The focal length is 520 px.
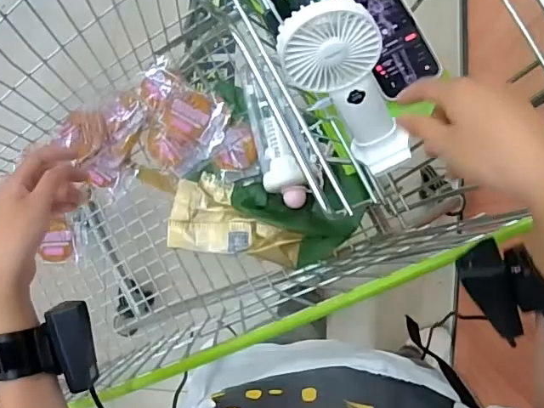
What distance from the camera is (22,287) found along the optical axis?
1.263 feet

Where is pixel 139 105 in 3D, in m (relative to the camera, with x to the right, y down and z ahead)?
(-0.224, -0.165, 0.845)

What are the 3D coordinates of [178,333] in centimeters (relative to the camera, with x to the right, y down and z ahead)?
(-15.9, 21.1, 84.2)

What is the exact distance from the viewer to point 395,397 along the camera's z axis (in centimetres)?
33.5

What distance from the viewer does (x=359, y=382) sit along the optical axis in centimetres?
34.2

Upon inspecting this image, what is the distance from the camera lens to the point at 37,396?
36.2cm

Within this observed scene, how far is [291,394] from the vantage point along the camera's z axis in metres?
0.31

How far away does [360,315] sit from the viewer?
1231mm

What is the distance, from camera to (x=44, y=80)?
0.72 metres

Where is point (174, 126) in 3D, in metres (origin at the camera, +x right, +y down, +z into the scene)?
(-0.159, -0.125, 0.832)

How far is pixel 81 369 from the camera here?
1.258 feet

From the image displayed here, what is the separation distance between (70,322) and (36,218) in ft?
0.29

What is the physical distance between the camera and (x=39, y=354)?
1.217 feet
